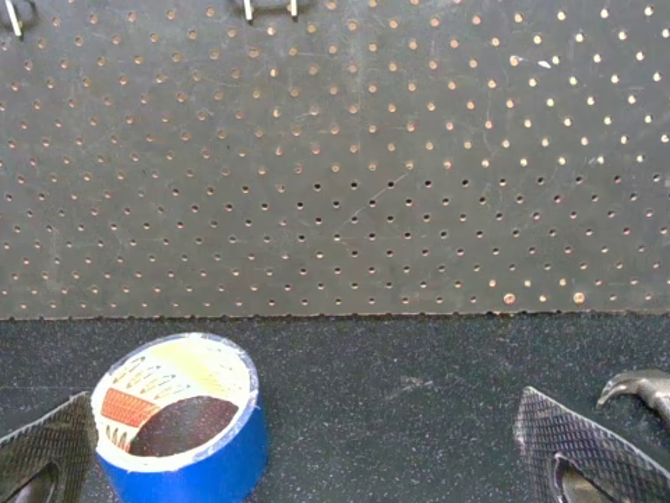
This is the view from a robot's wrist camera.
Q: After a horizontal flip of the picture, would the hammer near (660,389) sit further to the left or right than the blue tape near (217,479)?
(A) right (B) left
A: B
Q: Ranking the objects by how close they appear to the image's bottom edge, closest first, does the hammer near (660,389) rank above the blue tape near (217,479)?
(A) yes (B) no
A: B
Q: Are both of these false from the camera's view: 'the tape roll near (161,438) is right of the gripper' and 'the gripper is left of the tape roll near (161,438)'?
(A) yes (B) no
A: A
